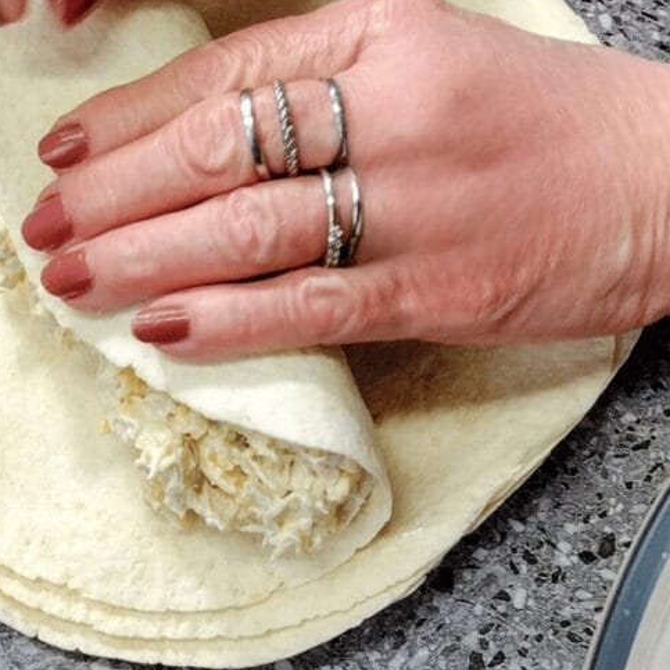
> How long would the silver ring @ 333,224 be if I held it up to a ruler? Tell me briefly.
The physical length of the silver ring @ 333,224 comes to roughly 23 mm.
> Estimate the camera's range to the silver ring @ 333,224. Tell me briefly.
Looking through the camera, the silver ring @ 333,224 is about 451 mm away.
